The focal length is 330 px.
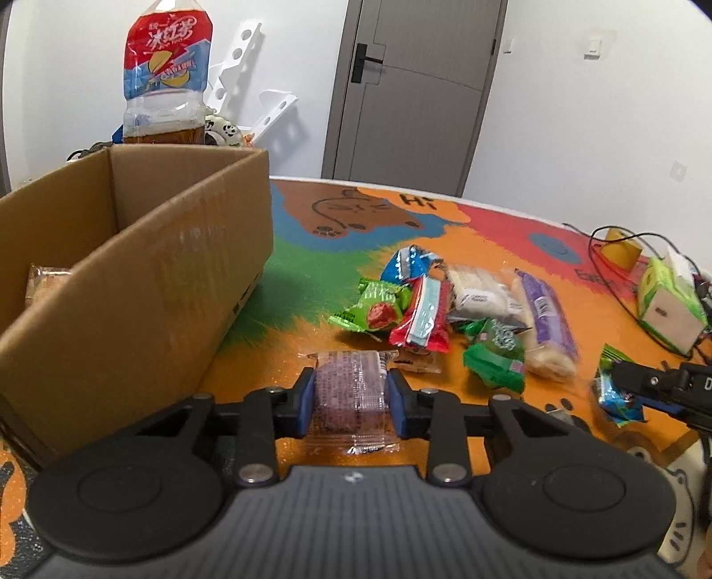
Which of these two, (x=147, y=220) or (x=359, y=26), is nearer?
(x=147, y=220)

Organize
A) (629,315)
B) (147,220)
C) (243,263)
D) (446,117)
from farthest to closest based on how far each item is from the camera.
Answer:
(446,117) > (629,315) > (243,263) > (147,220)

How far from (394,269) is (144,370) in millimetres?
198

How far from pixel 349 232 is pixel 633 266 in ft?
1.679

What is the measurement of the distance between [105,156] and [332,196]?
0.935 ft

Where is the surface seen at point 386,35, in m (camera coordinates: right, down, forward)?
(0.177, -1.378, 1.337)

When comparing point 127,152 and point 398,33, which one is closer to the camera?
point 127,152

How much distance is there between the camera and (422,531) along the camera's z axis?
1.74 inches

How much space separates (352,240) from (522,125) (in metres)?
1.460

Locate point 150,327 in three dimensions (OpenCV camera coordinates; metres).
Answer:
(-0.073, 0.011, 0.103)

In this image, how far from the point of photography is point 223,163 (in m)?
0.197

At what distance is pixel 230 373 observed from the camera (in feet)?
0.576

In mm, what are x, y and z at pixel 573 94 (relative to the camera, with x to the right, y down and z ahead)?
(866, -799, 901)

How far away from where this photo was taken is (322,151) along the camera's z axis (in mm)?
1729

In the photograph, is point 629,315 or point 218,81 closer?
point 629,315

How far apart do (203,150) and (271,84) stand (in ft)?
5.463

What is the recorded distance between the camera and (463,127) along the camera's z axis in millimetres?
1678

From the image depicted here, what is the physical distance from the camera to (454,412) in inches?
3.50

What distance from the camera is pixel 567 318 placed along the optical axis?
0.278m

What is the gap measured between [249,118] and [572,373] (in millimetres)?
1855

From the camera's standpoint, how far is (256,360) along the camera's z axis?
187 millimetres

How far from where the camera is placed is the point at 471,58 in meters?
1.418

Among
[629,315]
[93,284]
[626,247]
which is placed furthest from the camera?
[626,247]
